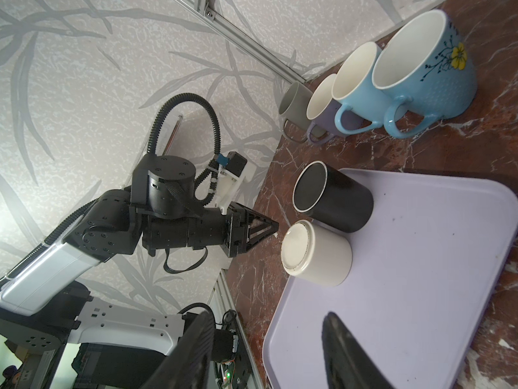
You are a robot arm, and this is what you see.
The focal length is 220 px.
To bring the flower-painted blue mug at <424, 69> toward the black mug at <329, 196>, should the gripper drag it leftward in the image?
yes
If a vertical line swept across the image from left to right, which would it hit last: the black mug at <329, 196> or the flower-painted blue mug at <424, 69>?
the flower-painted blue mug
